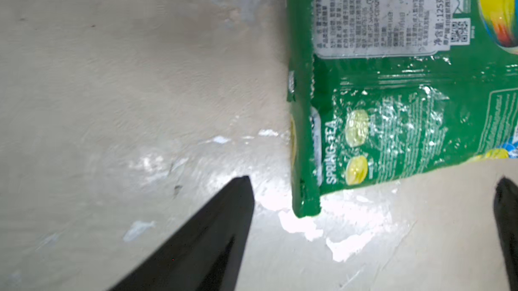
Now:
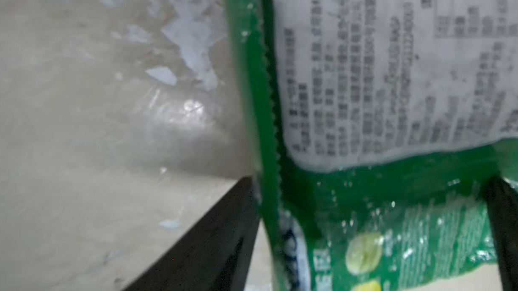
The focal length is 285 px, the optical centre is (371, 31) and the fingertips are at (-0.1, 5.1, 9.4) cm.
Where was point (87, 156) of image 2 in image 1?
[172, 82]
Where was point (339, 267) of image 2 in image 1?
[341, 138]
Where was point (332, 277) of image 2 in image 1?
[336, 147]
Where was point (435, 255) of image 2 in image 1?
[404, 145]
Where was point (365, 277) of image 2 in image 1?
[358, 151]
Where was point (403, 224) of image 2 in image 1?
[381, 111]
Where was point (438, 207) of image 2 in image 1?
[404, 103]
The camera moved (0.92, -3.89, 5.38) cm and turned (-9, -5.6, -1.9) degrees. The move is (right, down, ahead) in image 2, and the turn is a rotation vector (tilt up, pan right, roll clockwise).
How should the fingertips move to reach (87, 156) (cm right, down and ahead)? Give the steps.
Match in image 1: (172, 82)
Lens distortion: small
Corrected for the turn = (172, 82) rotated by (9, 5.6, 1.9) degrees = (212, 29)
Parallax in y = 29 - 156 = -127 px
Pixels from centre = 29 - 31 = -2 px
Depth = (focal length · move down - pixels from centre · move ahead) / parallax = (285 · (-3.89) - (-2) · 5.38) / (-127) = (-1108.65 - (-10.76)) / (-127) = -1097.89 / (-127) = 8.6 cm
Right of the camera ≈ -8.6 cm
Down from the camera ≈ 3.6 cm
Offset = (right, down, depth) - fingertips = (-8.6, 3.6, 8.6) - (-0.1, 5.1, 9.4) = (-8.5, -1.5, -0.8) cm
Would the fingertips close on that exact spot? no
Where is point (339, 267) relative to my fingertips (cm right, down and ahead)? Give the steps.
Match in image 1: (341, 138)
Lens distortion: small
Corrected for the turn = (341, 138) rotated by (9, 5.6, 1.9) degrees = (367, 88)
Parallax in y = 88 - 267 = -179 px
Pixels from centre = 88 - 31 = 57 px
Depth = (focal length · move down - pixels from centre · move ahead) / parallax = (285 · (-3.89) - 57 · 5.38) / (-179) = (-1108.65 - 306.66) / (-179) = -1415.31 / (-179) = 7.9 cm
Right of the camera ≈ -0.9 cm
Down from the camera ≈ 6.2 cm
Offset = (right, down, depth) - fingertips = (-0.9, 6.2, 7.9) - (-0.1, 5.1, 9.4) = (-0.8, 1.1, -1.5) cm
Would the fingertips close on that exact spot? yes
